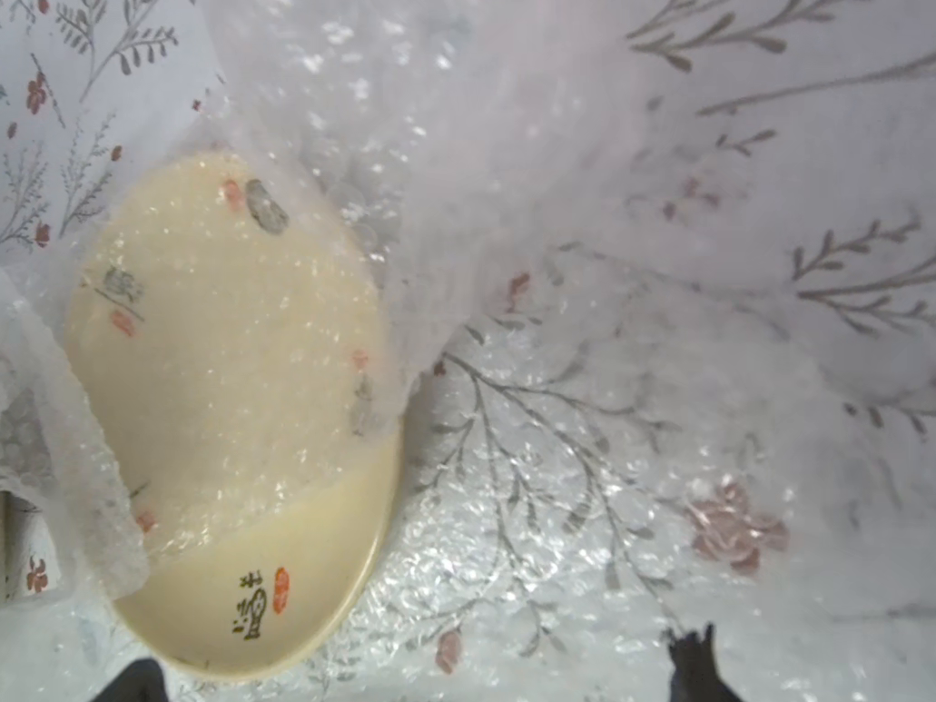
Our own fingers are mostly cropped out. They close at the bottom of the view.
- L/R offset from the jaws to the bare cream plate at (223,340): Left 6.9 cm
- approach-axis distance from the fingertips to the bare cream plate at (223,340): 12.5 cm
